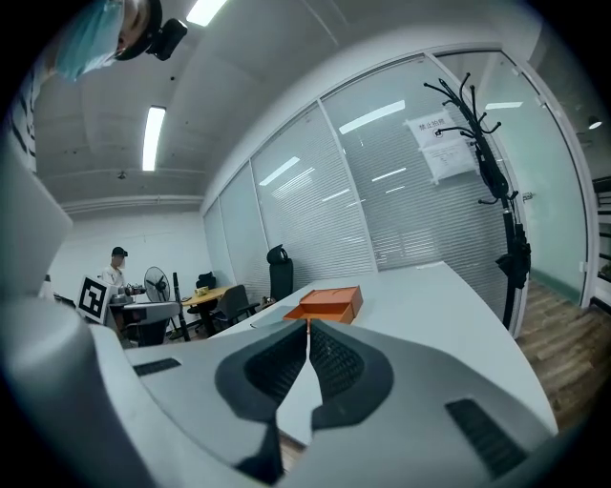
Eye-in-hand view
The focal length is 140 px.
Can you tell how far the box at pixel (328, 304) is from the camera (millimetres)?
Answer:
546 millimetres
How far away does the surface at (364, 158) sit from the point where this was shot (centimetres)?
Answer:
93.4 centimetres
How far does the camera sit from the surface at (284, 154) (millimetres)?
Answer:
1331 millimetres
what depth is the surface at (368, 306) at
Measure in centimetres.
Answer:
55.2 centimetres
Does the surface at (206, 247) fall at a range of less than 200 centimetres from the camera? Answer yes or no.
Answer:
no
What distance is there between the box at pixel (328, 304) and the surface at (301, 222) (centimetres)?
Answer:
91.5 centimetres
